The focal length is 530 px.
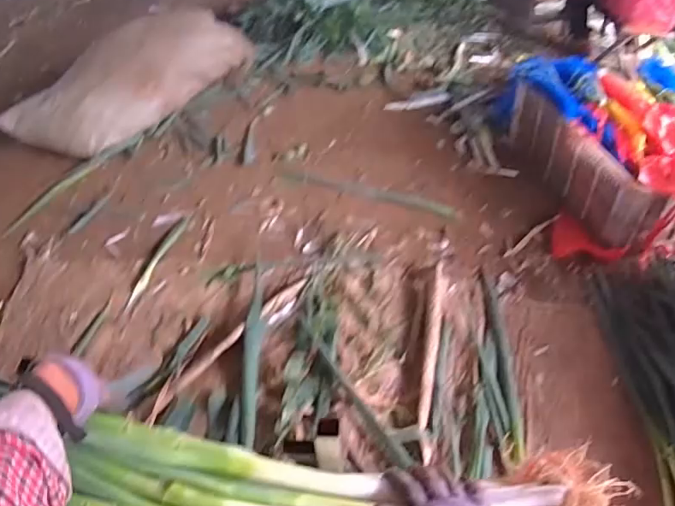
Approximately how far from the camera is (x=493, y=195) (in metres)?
1.455

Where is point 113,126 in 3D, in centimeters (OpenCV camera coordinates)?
(-84.3, -49.2, 183.0)

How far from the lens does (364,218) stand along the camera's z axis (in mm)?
1385

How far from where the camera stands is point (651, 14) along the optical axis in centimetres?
171.3

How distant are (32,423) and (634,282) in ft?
4.215

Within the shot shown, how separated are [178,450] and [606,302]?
3.436 ft

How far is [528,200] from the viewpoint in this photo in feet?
4.663

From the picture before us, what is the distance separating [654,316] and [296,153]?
1.117 metres

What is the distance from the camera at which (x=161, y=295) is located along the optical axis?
3.970ft

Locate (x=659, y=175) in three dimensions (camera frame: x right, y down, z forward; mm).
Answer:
(782, -202, 1098)

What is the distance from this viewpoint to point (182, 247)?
133.7 cm

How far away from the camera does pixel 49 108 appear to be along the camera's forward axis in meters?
2.071

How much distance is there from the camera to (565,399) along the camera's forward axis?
3.221 feet

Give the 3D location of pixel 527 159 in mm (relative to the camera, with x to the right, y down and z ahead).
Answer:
(585, -295, 1537)

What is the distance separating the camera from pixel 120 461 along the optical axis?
452 mm
